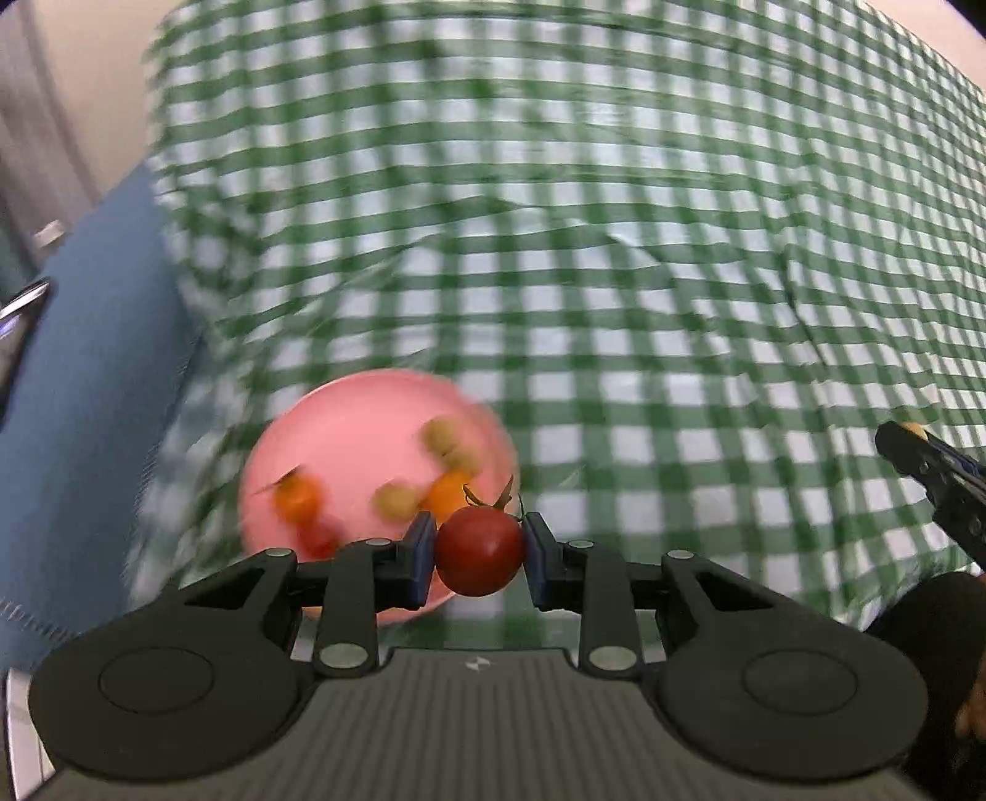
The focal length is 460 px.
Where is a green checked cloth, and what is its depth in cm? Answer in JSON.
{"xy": [689, 237], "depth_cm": 48.1}
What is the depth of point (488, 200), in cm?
49.5
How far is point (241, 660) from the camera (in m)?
0.05
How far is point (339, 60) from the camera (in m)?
0.42
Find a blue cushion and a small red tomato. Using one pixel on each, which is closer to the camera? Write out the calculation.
Blue cushion: pixel (97, 387), depth ≈ 25.3 cm
Small red tomato: pixel (480, 543), depth ≈ 13.1 cm
Compare the depths: 13.1 < 25.3
Answer: small red tomato
